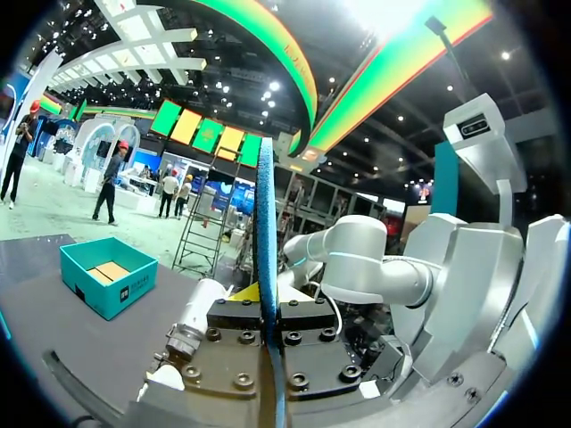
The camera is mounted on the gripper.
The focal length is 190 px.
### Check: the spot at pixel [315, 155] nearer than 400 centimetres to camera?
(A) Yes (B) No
(B) No

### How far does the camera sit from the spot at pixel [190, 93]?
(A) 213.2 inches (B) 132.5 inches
(A) 213.2 inches

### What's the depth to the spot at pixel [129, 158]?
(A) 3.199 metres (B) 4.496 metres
(B) 4.496 metres

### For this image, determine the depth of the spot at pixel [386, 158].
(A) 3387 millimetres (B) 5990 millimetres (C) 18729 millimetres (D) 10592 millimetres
(B) 5990 millimetres

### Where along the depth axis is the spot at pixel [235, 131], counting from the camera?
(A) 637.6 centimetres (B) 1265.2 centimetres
(A) 637.6 centimetres

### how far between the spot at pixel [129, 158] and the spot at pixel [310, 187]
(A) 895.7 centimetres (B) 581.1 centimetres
(B) 581.1 centimetres

